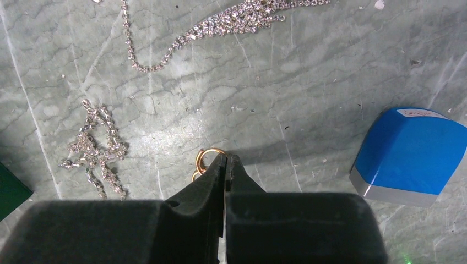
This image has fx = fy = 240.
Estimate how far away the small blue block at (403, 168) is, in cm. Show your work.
True size ≈ 5.5 cm
Edge pixels: (387, 202), (431, 110)
Size in the image = √((431 - 387)² + (202 - 110)²) = 102 px
Depth = focal length × true size / size in the image = 240 × 5.5 / 102 = 12.9 cm
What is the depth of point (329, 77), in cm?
12.7
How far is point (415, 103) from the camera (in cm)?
13.1
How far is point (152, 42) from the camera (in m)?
0.12
